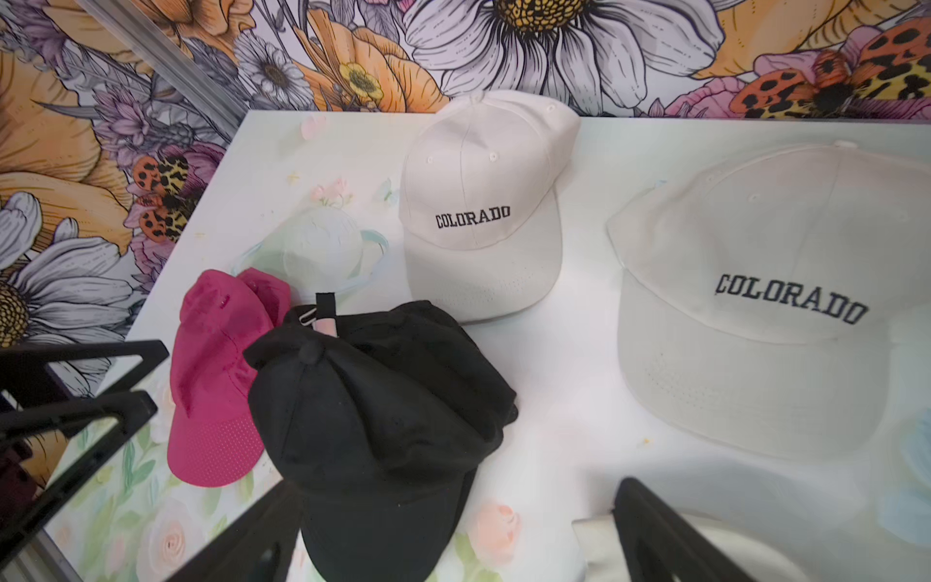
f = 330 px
Question: Quick one: tapping the black cap located at (383, 407) to move it nearer the pink cap located at (231, 308). right or left side, as seen in the image?
Options: right | left
Answer: right

Question: Sliding the pink cap located at (231, 308) straight sideways in the image until it meets the cream brim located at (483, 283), which direction would it travel: left or right?
Options: left | right
Answer: right

